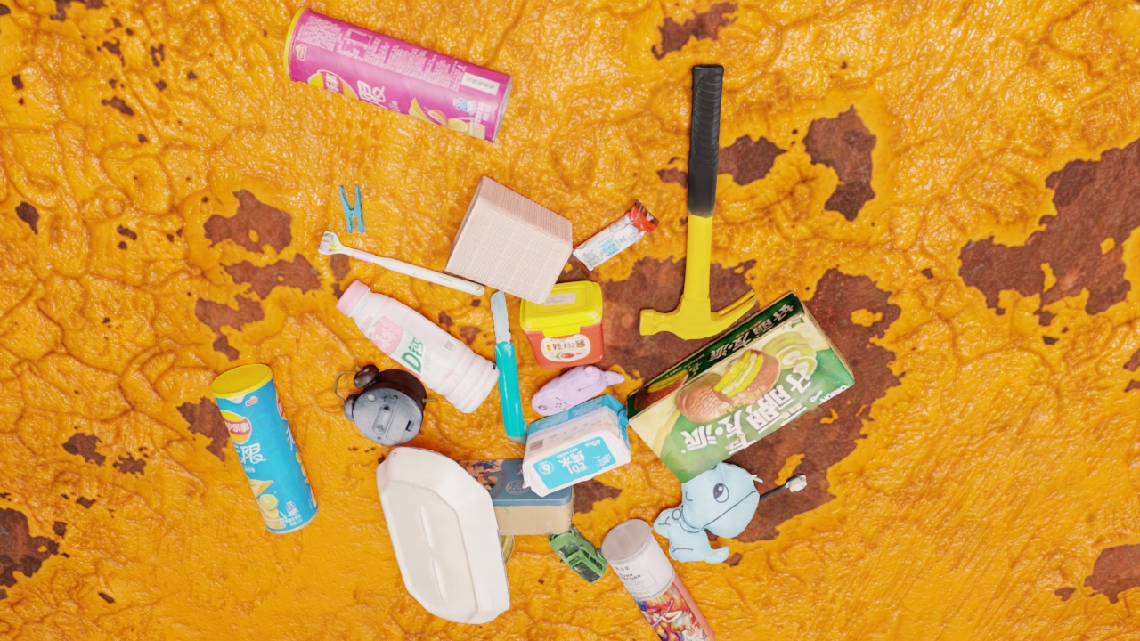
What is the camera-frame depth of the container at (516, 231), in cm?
86.6
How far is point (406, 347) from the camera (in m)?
0.904
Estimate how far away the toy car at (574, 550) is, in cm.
108.8
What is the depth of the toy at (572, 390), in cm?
96.3
